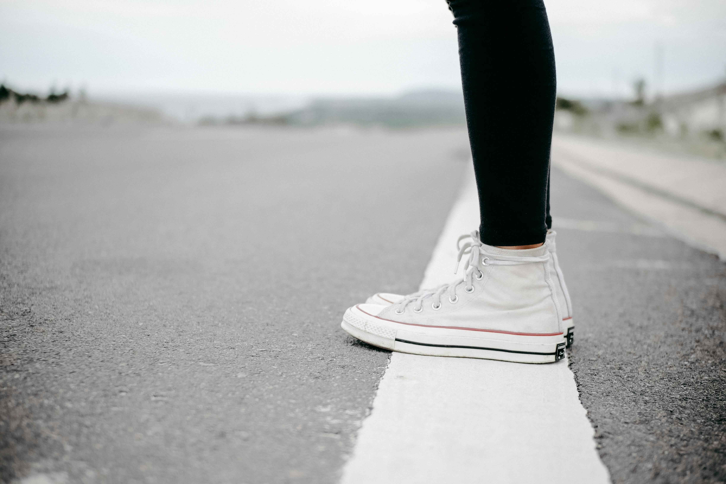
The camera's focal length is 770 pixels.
Input: Relative to the camera, is the surface at x=357, y=325 farther off than the surface at x=378, y=401? Reply YES or NO.
Output: YES.
Input: Relative to the camera, is the surface at x=71, y=406 farther off than the white rubber sole @ x=451, y=341? Reply YES or NO.
Output: NO.
Input: From where this photo was taken, how far away is the white high top sneaker @ x=473, y=312, in cm? Digits only.
Output: 95.4
Input: From where this photo was taken, how far away is the surface at x=361, y=322, in cm? Digits only.
Output: 95.9
